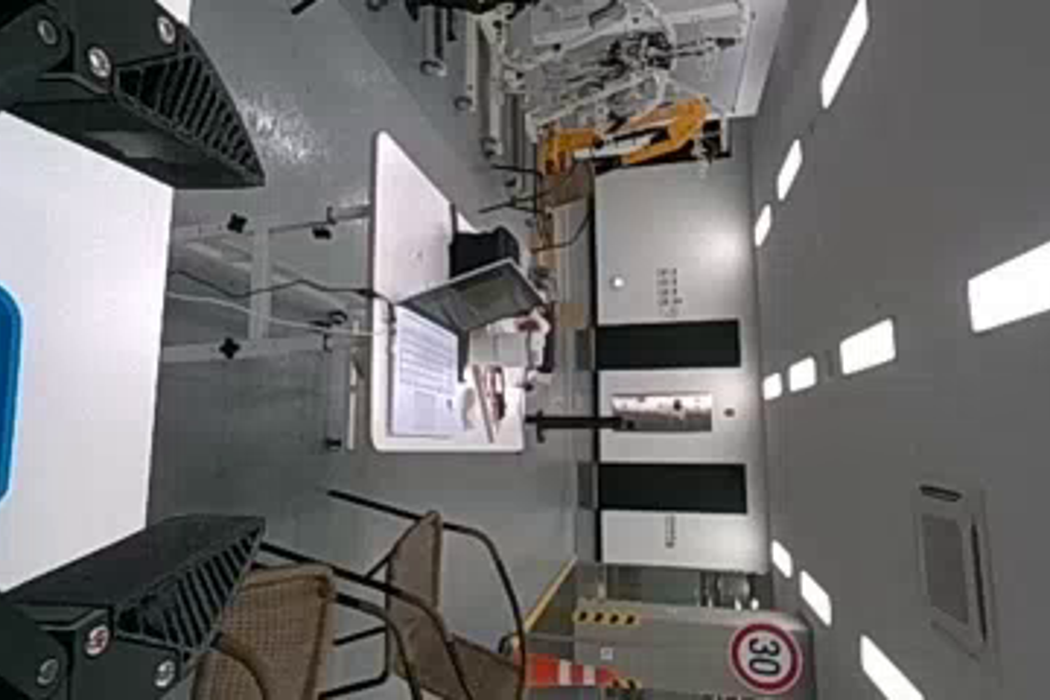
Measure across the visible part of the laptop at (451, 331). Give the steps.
Physical size ≈ 36.4 cm
Endpoints: (391, 425), (499, 259)
Size in the image = √((499 - 391)² + (425 - 259)²) = 198 px
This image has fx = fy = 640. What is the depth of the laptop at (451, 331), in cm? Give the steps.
Distance = focal length · physical size / size in the image = 640 · 36.4 / 198 = 117.7 cm
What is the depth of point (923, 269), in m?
3.802
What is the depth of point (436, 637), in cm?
190.0
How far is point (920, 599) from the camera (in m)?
3.936
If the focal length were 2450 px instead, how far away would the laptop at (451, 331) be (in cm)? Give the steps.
Distance = focal length · physical size / size in the image = 2450 · 36.4 / 198 = 450.4 cm
